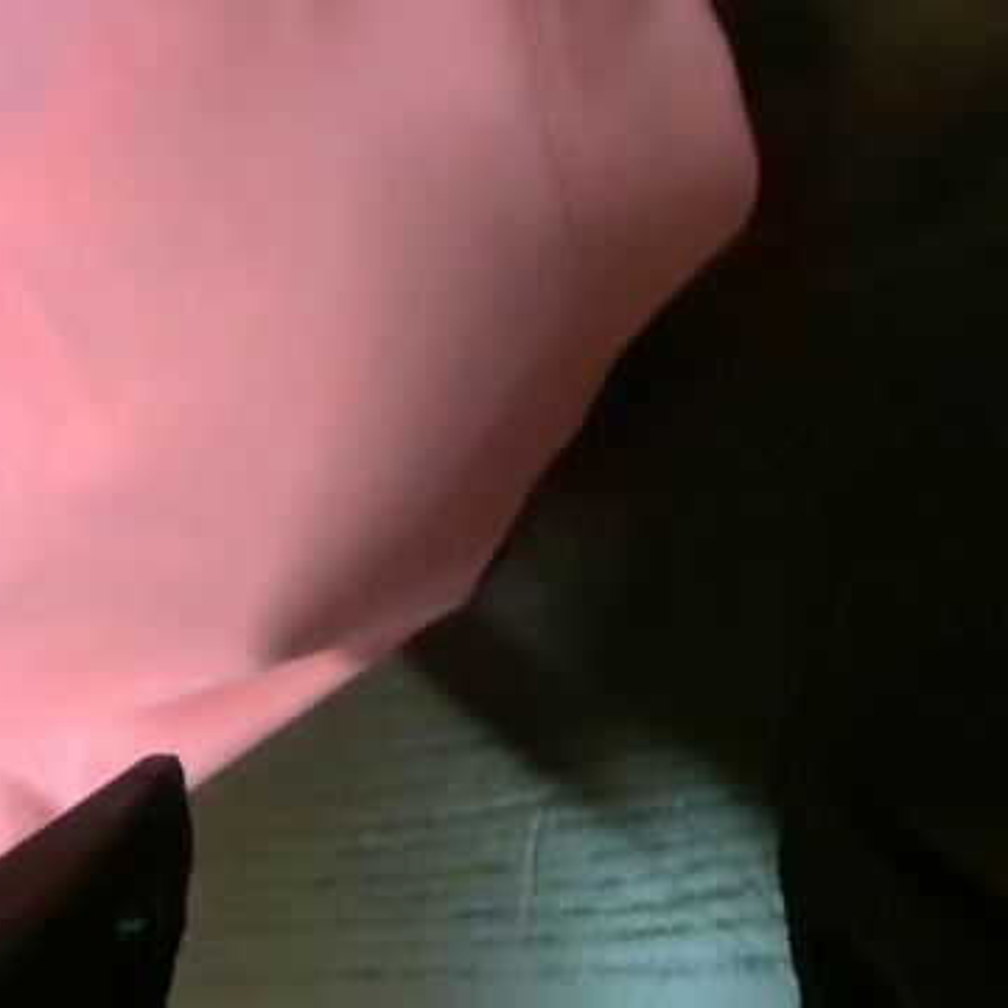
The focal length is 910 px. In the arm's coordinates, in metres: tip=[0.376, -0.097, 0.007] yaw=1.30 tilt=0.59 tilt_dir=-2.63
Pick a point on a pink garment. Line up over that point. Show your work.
Pink garment: at (130, 298)
Going straight down, the gripper lands at: (552, 778)
Gap right in the image ≈ -0.069 m
Gap up in the image ≈ 0.065 m
Image right, in the arm's axes = (cos(yaw), sin(yaw)) = (cos(1.30), sin(1.30)) = (0.267, 0.964)
Image up, in the arm's axes = (-sin(yaw), cos(yaw)) = (-0.964, 0.267)
Move = gap right * image right + gap up * image up = -0.069 * (0.267, 0.964) + 0.065 * (-0.964, 0.267) = (-0.081, -0.049) m
Target = tip + move = (0.376, -0.097) + (-0.081, -0.049) = (0.295, -0.146) m
Distance to move = sqrt((-0.081)^2 + (-0.049)^2) = 0.095 m
Lined up before moving (within 0.02 m)? 0.095 >= 0.02, so no
